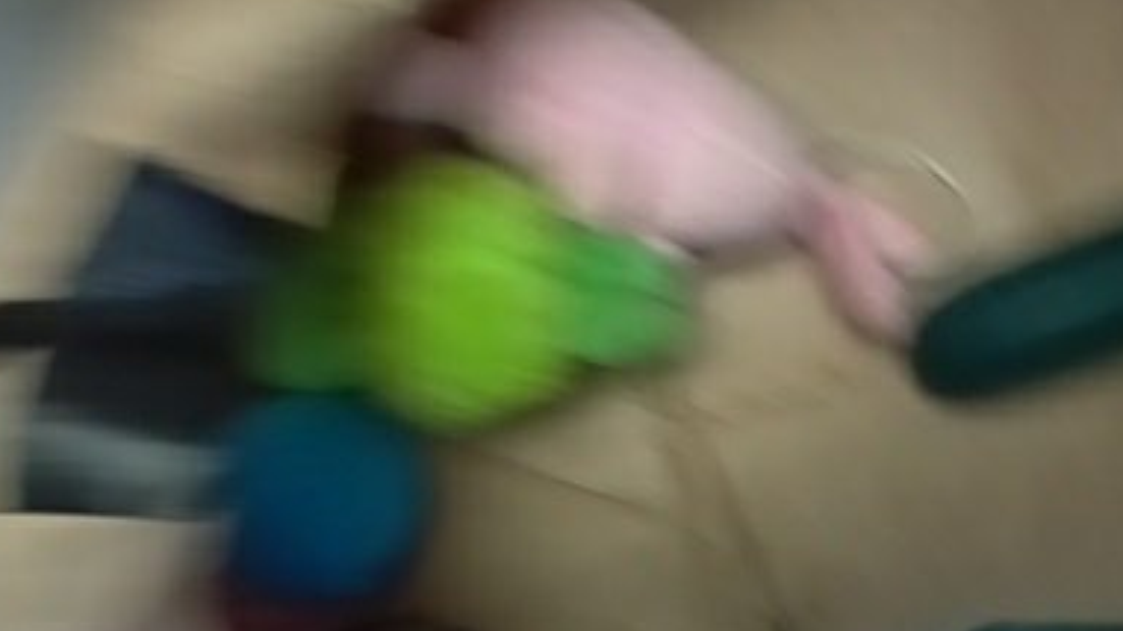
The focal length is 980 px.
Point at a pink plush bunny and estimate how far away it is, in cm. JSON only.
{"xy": [552, 69], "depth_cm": 14.9}
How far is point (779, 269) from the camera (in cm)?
18.3
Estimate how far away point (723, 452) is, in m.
0.19
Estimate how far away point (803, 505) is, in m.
0.18
